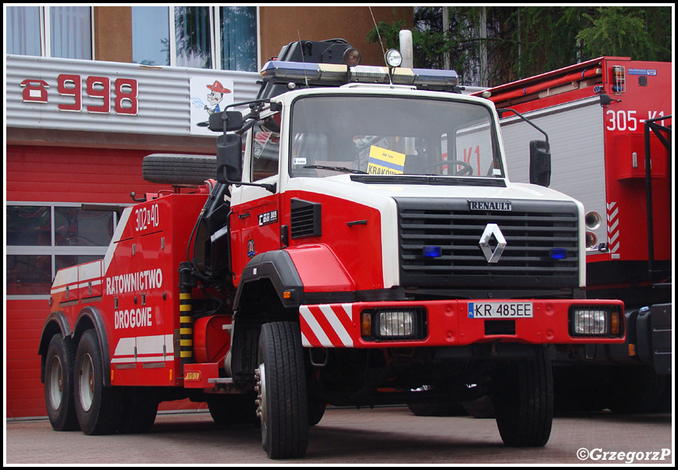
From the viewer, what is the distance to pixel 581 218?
24.6 ft

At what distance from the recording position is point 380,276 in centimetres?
702

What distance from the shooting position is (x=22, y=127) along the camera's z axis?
579 inches

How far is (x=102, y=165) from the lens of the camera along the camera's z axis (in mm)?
15359

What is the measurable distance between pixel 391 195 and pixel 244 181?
206 cm

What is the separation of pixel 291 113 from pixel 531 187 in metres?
2.09

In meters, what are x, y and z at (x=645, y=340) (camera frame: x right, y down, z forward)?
(3.18, 1.09, 10.09)

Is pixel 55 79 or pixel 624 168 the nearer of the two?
pixel 624 168

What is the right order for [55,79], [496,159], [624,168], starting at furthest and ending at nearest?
[55,79] > [624,168] > [496,159]

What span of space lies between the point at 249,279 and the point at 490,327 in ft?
6.91

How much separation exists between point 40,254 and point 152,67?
3391 mm

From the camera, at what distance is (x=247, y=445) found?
9391 mm

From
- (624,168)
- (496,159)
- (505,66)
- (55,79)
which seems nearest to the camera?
(496,159)

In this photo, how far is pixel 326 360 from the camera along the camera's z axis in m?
7.40

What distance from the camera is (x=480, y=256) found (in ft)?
23.4

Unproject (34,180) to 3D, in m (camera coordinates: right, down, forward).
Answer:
(-4.66, -0.83, 14.89)

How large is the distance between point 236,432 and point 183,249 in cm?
274

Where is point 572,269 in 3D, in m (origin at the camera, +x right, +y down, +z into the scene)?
(1.79, 0.26, 7.45)

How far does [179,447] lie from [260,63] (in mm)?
9367

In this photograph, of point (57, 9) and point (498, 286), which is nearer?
point (498, 286)

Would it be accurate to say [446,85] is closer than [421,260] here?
No

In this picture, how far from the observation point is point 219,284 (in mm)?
9422

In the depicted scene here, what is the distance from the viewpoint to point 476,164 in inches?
326
